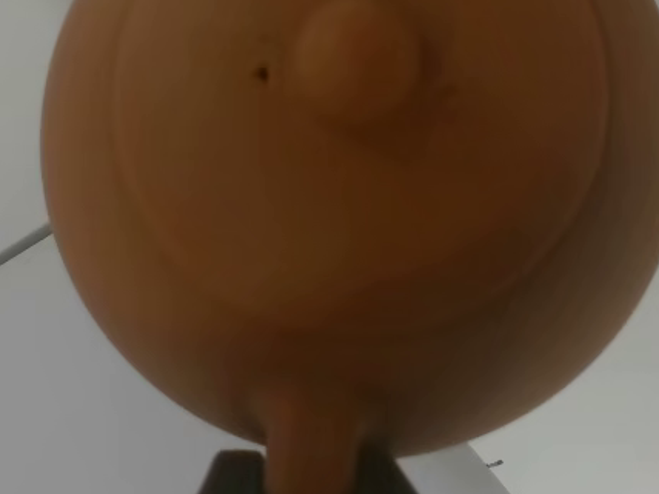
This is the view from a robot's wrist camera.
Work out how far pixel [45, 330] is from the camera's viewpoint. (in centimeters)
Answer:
37.5
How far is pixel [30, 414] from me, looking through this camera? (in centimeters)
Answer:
37.3
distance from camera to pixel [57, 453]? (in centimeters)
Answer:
36.9
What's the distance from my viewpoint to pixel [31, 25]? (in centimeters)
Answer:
35.0
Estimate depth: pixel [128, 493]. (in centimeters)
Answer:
36.1
